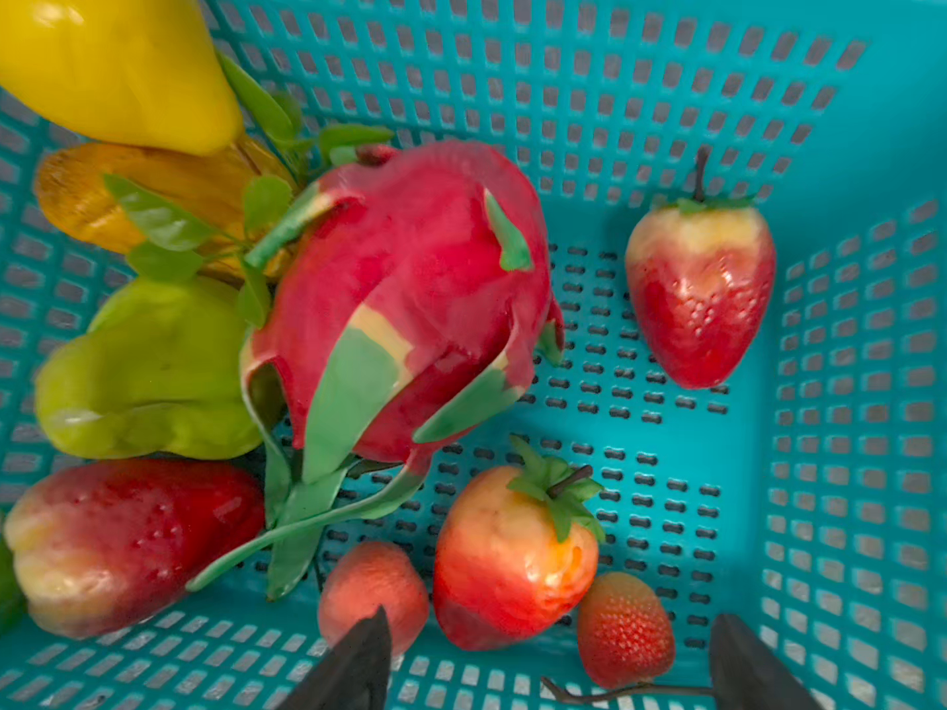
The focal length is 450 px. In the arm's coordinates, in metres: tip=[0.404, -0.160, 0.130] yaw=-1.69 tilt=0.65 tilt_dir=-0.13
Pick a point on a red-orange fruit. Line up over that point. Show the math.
Red-orange fruit: at (514, 556)
Where the gripper would land: (532, 579)
Offset right in the picture ≈ -0.006 m
Offset up in the picture ≈ 0.007 m
Picture right, in the arm's axes = (cos(yaw), sin(yaw)) = (cos(-1.69), sin(-1.69)) = (-0.119, -0.993)
Picture up, in the arm's axes = (-sin(yaw), cos(yaw)) = (0.993, -0.119)
Move = offset right · picture right + offset up · picture up = -0.006 · (-0.119, -0.993) + 0.007 · (0.993, -0.119) = (0.008, 0.005) m
New position = tip + move = (0.404, -0.160) + (0.008, 0.005) = (0.412, -0.155) m
Distance to move = √(0.008² + 0.005²) = 0.009 m
Lined up before moving (within 0.02 m)? 0.009 < 0.02, so yes
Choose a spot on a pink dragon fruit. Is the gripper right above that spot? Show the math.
Pink dragon fruit: at (403, 295)
Where the gripper would land: (532, 579)
Offset right in the picture ≈ -0.036 m
Offset up in the picture ≈ 0.080 m
Picture right, in the arm's axes = (cos(yaw), sin(yaw)) = (cos(-1.69), sin(-1.69)) = (-0.119, -0.993)
Picture up, in the arm's axes = (-sin(yaw), cos(yaw)) = (0.993, -0.119)
Move = offset right · picture right + offset up · picture up = -0.036 · (-0.119, -0.993) + 0.080 · (0.993, -0.119) = (0.084, 0.026) m
New position = tip + move = (0.404, -0.160) + (0.084, 0.026) = (0.488, -0.134) m
Distance to move = √(0.084² + 0.026²) = 0.088 m
Lined up (within 0.02 m)? 0.088 ≥ 0.02, so no
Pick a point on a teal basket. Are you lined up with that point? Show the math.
Teal basket: at (891, 344)
Where the gripper would land: (532, 579)
Offset right in the picture ≈ 0.123 m
Offset up in the picture ≈ 0.074 m
Picture right, in the arm's axes = (cos(yaw), sin(yaw)) = (cos(-1.69), sin(-1.69)) = (-0.119, -0.993)
Picture up, in the arm's axes = (-sin(yaw), cos(yaw)) = (0.993, -0.119)
Move = offset right · picture right + offset up · picture up = 0.123 · (-0.119, -0.993) + 0.074 · (0.993, -0.119) = (0.059, -0.131) m
New position = tip + move = (0.404, -0.160) + (0.059, -0.131) = (0.463, -0.291) m
Distance to move = √(0.059² + (-0.131)²) = 0.144 m
Lined up (within 0.02 m)? 0.144 ≥ 0.02, so no
